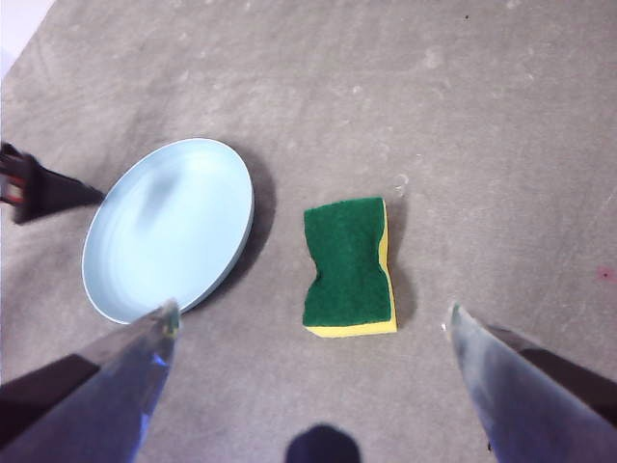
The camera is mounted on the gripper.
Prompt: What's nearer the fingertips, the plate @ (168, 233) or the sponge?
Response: The sponge

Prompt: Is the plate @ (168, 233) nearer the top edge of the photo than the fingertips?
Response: Yes

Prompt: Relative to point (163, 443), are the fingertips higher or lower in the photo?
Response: Higher

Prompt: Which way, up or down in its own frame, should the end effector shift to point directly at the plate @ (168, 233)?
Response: Down

